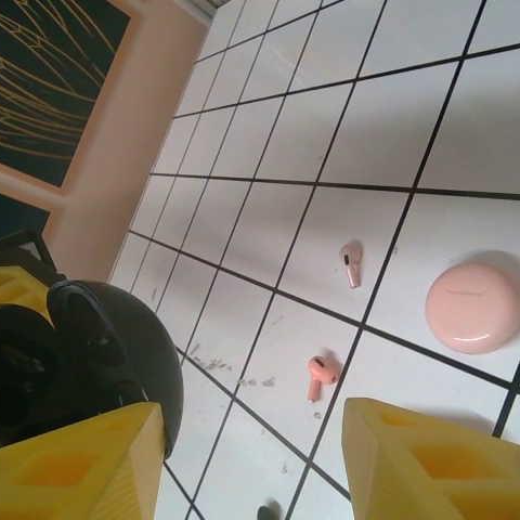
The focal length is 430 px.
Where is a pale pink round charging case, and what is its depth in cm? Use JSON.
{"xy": [476, 302], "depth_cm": 21.8}
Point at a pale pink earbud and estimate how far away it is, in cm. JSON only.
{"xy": [324, 373], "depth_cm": 29.3}
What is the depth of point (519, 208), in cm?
23.6
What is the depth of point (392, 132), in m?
0.326
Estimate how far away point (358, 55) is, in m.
0.386
